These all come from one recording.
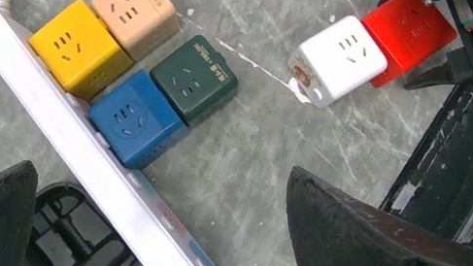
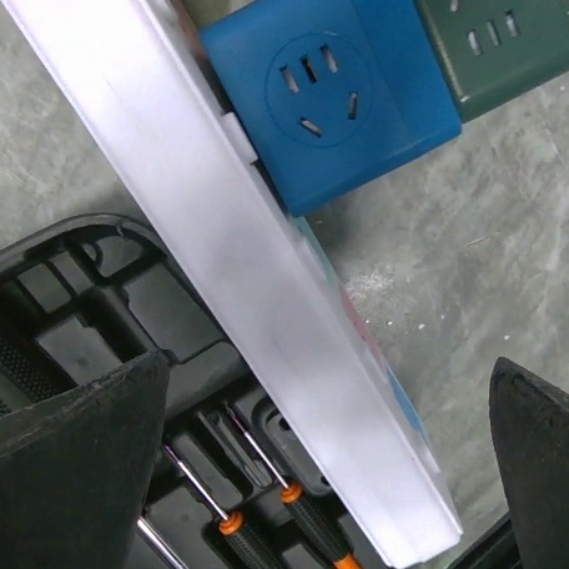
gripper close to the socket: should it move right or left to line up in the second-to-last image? Left.
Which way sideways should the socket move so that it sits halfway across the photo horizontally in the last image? Left.
